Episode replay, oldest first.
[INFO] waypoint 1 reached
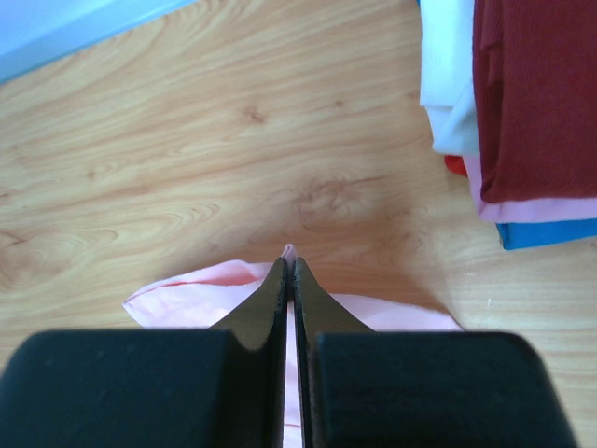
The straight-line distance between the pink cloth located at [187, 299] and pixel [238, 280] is 0.042 metres.
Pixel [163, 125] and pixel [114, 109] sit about 0.049 metres from each other.
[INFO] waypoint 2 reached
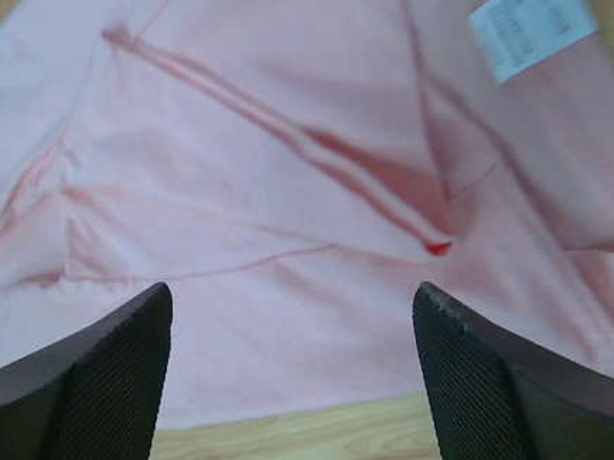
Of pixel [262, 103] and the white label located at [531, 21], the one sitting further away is pixel [262, 103].
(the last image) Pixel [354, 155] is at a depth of 0.220 metres.
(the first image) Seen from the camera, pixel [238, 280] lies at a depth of 0.243 metres.
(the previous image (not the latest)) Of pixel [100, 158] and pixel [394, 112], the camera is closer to pixel [394, 112].
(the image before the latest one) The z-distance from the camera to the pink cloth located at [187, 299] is 0.254 metres.
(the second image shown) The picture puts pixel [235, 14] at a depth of 0.225 metres.
